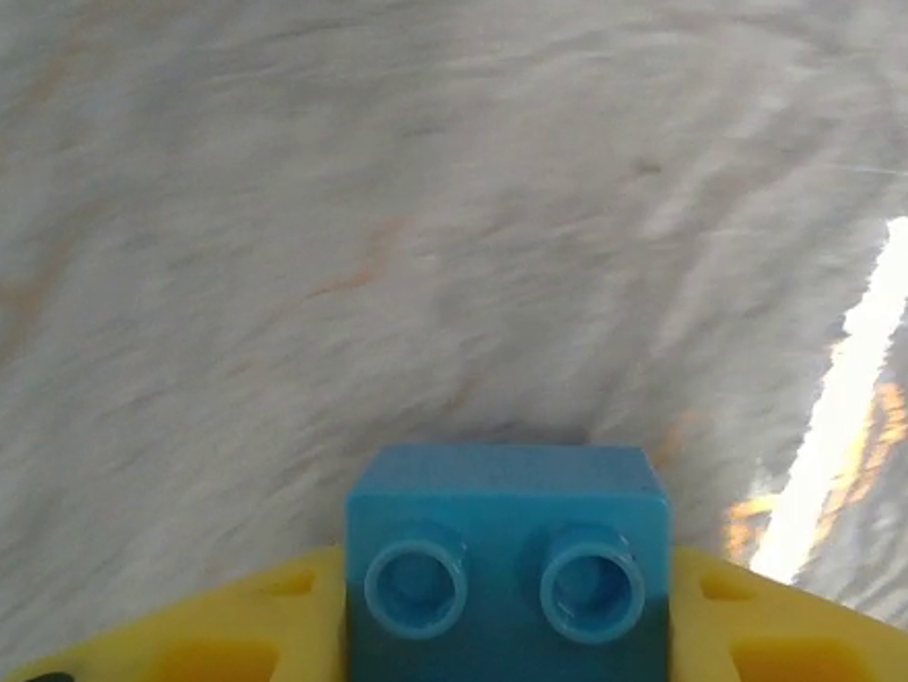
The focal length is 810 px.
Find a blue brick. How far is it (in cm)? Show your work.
Location: (509, 569)
Opposite edges: (348, 616), (666, 616)
Span in the image = 666 - 348 = 318 px
True span ~ 3.0 cm
Distance from the camera = focal length * true span / span in the image = 810 * 3.0 / 318 = 7.6 cm
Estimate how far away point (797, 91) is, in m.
0.105
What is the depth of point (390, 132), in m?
0.108
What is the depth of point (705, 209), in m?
0.106
